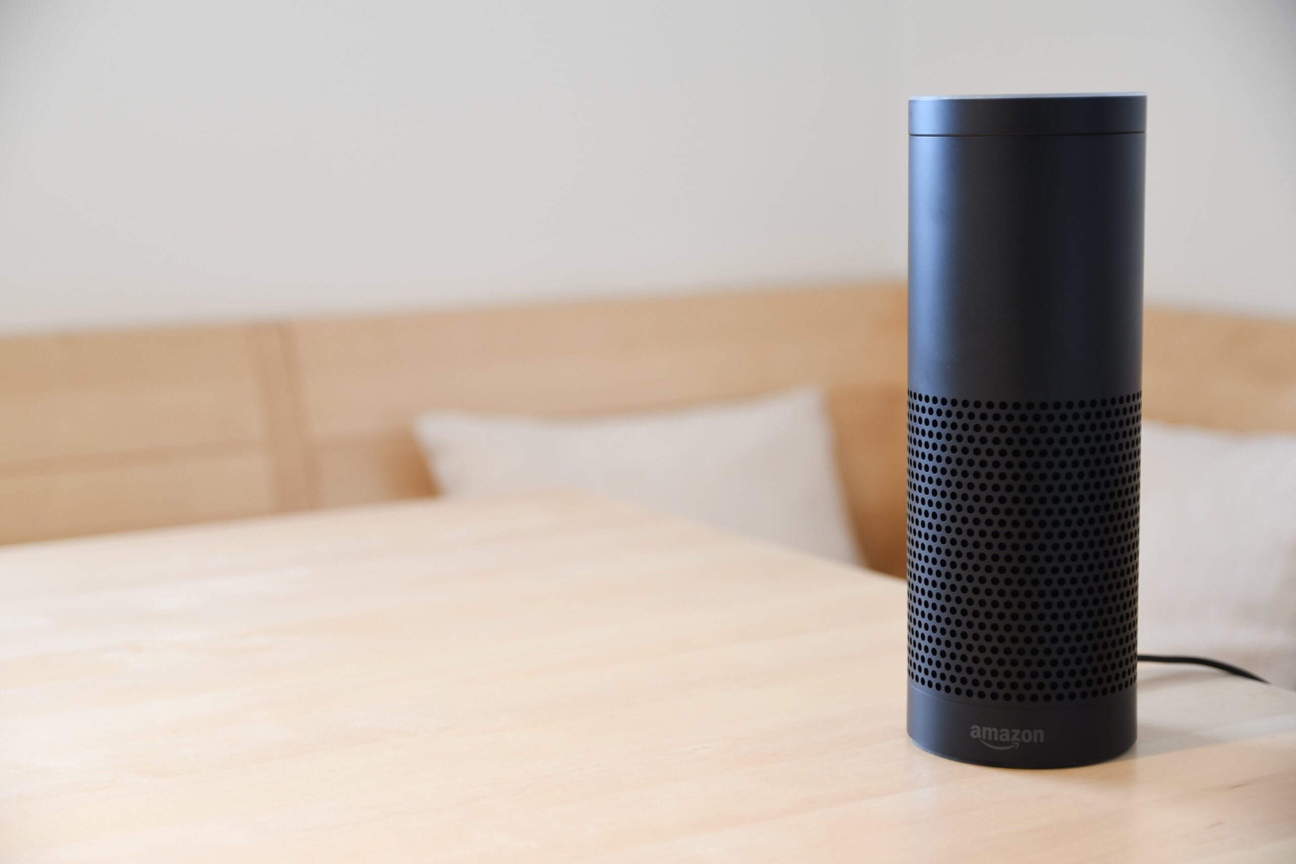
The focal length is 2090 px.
The longest measurement of the white pillow seen at (667, 462) is around 380 millimetres.
The span of the amazon echo speaker seen at (1026, 425) along its longest direction is 241 millimetres.
To grasp the amazon echo speaker seen at (1026, 425), the gripper must open about 80 millimetres.
Checking the black power cable seen at (1200, 663) against the white pillow seen at (667, 462), the one with less depth is the black power cable.
The distance of the amazon echo speaker seen at (1026, 425) from the black power cable seen at (1200, 663) is about 173 millimetres.
